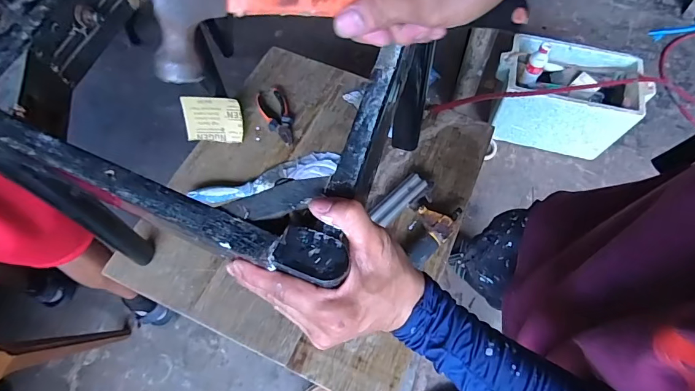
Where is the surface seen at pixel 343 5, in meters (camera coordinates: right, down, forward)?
(-0.002, -0.128, 0.264)

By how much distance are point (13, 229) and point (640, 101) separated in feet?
4.930

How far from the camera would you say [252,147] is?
2.762ft

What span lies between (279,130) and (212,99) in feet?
0.463

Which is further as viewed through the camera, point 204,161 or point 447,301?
point 204,161

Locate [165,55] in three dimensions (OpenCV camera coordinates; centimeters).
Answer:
(-10.7, -8.3, 24.0)

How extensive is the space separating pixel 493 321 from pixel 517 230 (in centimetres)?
63.2

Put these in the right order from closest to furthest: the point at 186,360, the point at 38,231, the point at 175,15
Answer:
the point at 175,15, the point at 38,231, the point at 186,360

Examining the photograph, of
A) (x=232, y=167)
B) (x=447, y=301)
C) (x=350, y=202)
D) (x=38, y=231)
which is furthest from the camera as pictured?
(x=232, y=167)

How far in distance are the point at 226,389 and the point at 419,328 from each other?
948mm

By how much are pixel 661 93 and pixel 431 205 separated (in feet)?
4.337

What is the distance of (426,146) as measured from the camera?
0.817 metres

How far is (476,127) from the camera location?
834 mm

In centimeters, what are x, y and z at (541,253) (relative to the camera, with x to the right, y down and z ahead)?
(27.1, 8.0, 53.8)

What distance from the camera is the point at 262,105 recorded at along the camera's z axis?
860mm

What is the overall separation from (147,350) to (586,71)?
1.564 m

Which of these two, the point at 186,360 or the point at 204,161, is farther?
the point at 186,360

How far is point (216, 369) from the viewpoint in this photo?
1.113 metres

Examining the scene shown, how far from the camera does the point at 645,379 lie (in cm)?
25.3

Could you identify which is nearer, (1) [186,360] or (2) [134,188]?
(2) [134,188]

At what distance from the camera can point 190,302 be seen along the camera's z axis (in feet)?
2.306

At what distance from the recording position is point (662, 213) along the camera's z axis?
0.286 metres

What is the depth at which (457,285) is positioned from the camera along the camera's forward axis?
1229 mm
